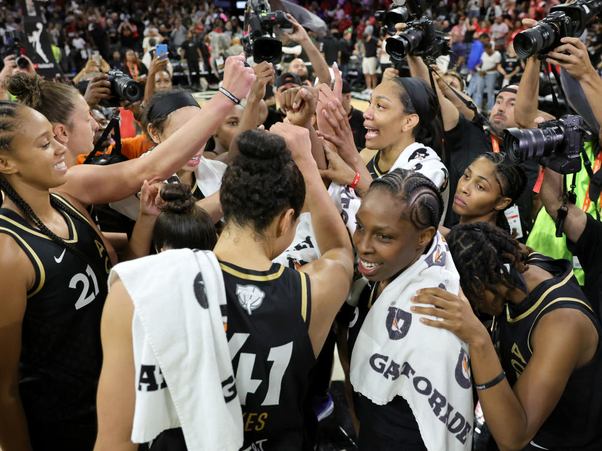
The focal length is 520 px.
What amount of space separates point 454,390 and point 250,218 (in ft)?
2.69

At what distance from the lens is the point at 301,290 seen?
1.37 meters

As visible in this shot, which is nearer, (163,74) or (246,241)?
(246,241)

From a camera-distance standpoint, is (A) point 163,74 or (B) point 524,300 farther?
(A) point 163,74

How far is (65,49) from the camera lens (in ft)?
54.0

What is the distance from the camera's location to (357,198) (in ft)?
7.35

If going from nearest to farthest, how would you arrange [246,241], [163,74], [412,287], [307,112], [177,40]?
1. [246,241]
2. [412,287]
3. [307,112]
4. [163,74]
5. [177,40]

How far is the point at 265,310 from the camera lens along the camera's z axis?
1.31 metres

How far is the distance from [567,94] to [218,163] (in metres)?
1.98

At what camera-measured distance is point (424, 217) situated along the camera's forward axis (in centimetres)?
164

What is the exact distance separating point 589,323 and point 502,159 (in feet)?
3.39

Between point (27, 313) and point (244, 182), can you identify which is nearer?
point (244, 182)

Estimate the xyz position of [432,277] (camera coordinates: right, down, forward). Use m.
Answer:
(0.41, 0.16, 1.62)

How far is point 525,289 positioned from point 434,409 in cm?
52

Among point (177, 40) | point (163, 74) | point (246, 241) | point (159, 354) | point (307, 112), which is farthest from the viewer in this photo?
point (177, 40)

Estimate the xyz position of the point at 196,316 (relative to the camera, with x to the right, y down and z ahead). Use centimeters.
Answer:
(-24, 21, 119)

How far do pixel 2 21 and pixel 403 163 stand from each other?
19803mm

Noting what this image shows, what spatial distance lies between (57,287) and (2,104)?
0.63 m

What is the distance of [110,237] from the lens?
7.88ft

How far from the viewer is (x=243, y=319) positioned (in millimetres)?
1301

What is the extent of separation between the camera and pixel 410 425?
1677 millimetres

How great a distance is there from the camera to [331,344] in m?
2.50

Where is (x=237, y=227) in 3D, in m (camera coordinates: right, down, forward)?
(-0.17, 0.00, 1.39)
